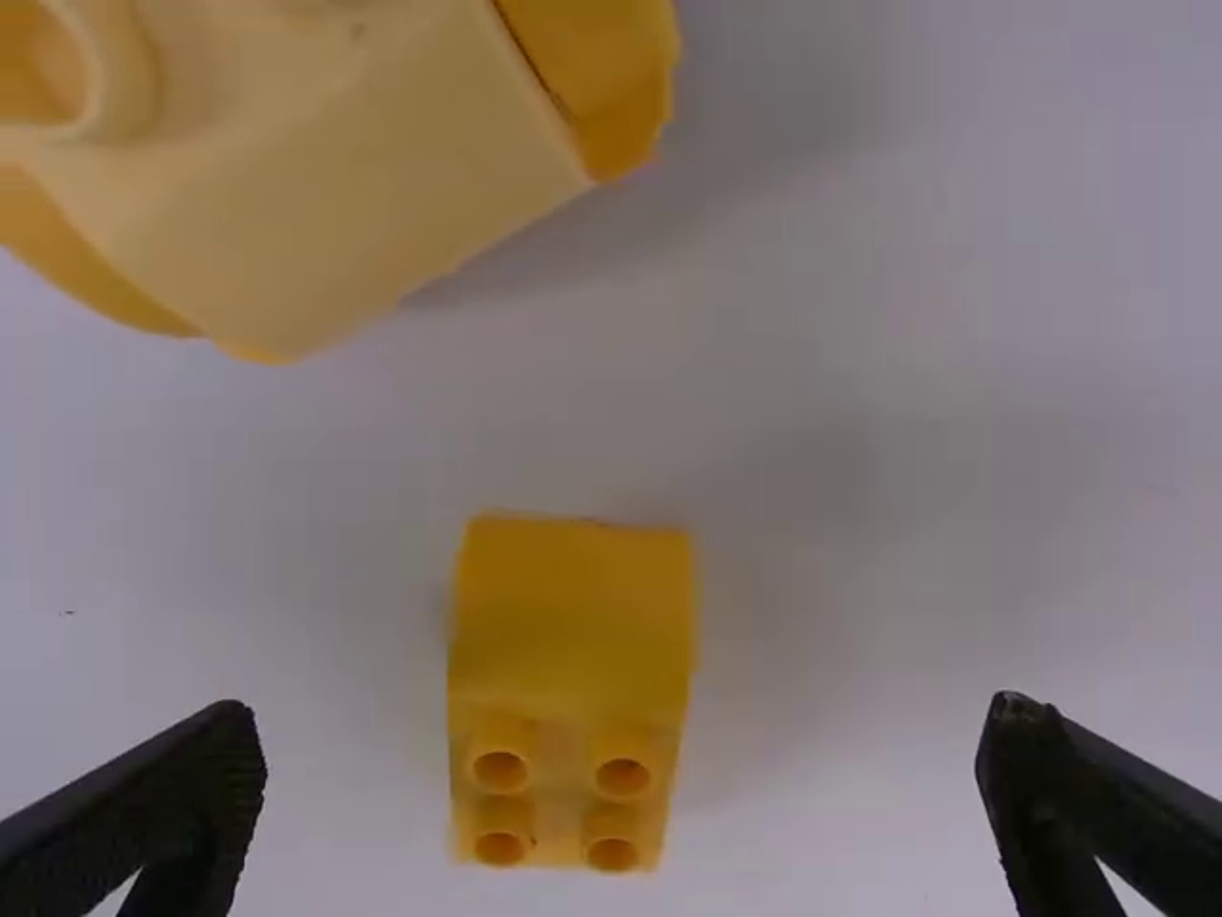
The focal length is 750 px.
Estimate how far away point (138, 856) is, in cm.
7.2
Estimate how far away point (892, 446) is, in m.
0.100
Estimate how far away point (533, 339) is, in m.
0.093
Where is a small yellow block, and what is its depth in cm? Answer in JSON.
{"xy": [569, 669], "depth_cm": 9.1}
